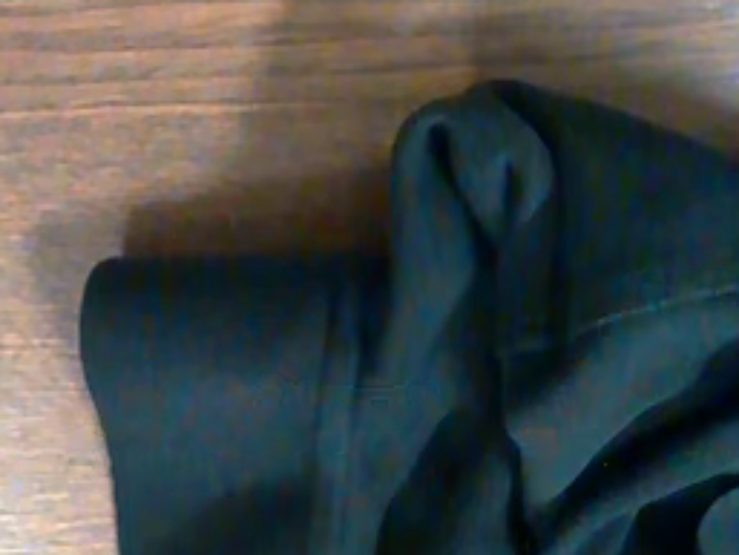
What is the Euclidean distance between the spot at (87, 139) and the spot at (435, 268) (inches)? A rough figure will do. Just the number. 3
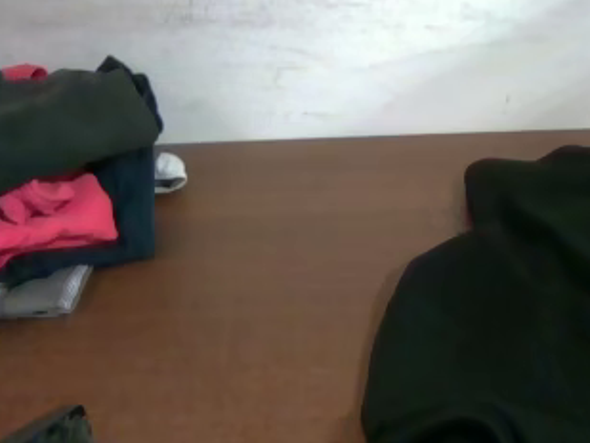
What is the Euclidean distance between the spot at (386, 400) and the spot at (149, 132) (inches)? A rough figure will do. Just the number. 11
